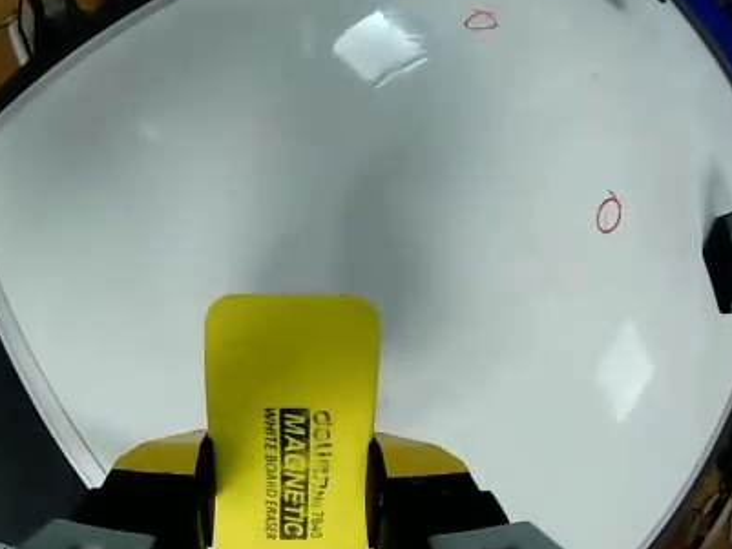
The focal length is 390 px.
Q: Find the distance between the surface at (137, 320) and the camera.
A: About 16.5 cm.
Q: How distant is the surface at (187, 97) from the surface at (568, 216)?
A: Around 24.0 cm.
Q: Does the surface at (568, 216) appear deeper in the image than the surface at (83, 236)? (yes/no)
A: yes
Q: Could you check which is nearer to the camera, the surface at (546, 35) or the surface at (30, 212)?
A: It's the surface at (30, 212).
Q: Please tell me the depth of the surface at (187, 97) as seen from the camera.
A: Around 18.6 cm.
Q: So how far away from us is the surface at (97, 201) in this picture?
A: About 16.9 cm from the camera.
